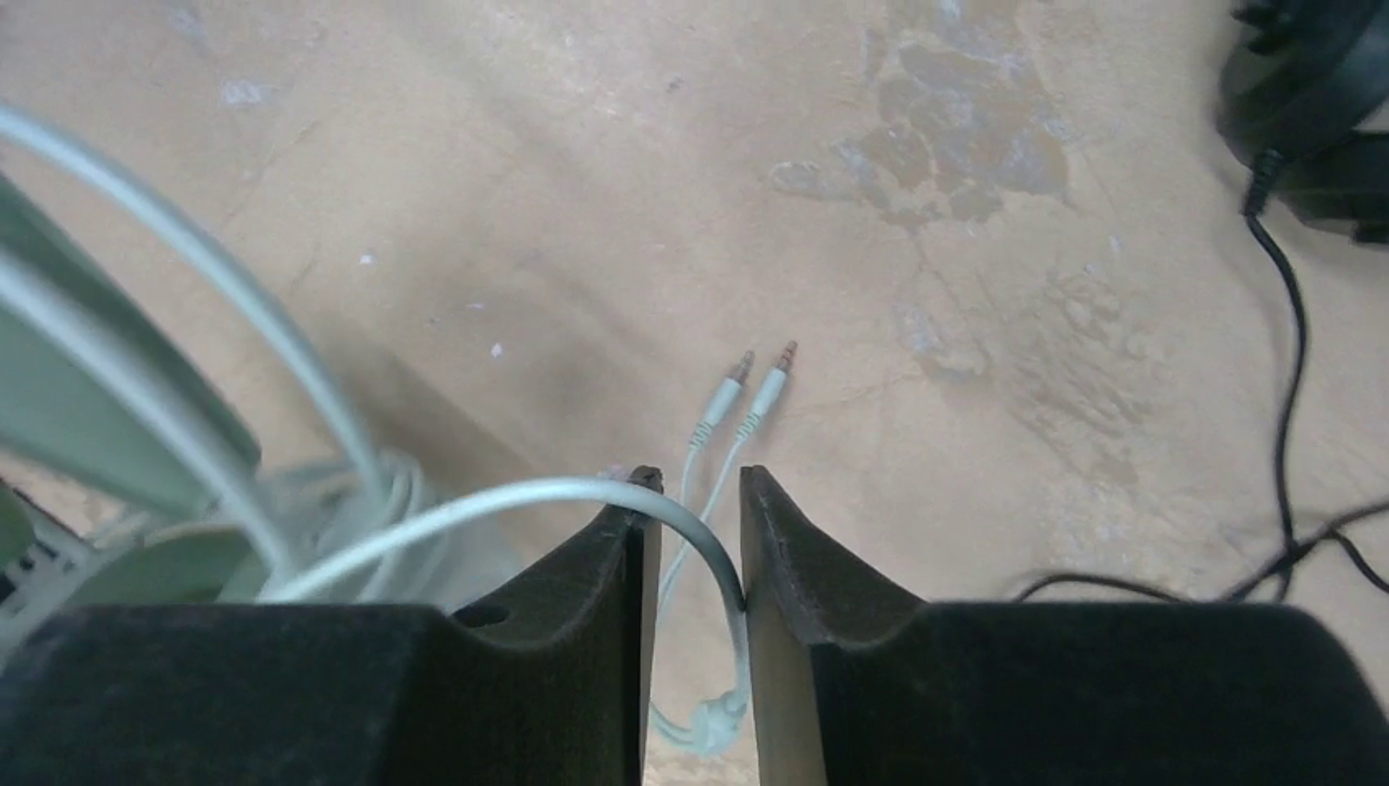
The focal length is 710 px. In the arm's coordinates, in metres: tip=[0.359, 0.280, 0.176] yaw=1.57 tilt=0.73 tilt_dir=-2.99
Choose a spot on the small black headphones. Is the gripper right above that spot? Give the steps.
Small black headphones: at (1304, 77)
Going straight down, the gripper lands at: (753, 372)
Gap right in the image ≈ 0.168 m
Gap up in the image ≈ 0.100 m
Image right, in the arm's axes = (cos(yaw), sin(yaw)) = (cos(1.57), sin(1.57)) = (0.001, 1.000)
Image up, in the arm's axes = (-sin(yaw), cos(yaw)) = (-1.000, 0.001)
Move = gap right * image right + gap up * image up = 0.168 * (0.001, 1.000) + 0.100 * (-1.000, 0.001) = (-0.100, 0.168) m
Target = tip + move = (0.359, 0.280) + (-0.100, 0.168) = (0.259, 0.448) m
Distance to move = sqrt((-0.100)^2 + 0.168^2) = 0.196 m
Lined up (within 0.02 m)? 0.196 >= 0.02, so no
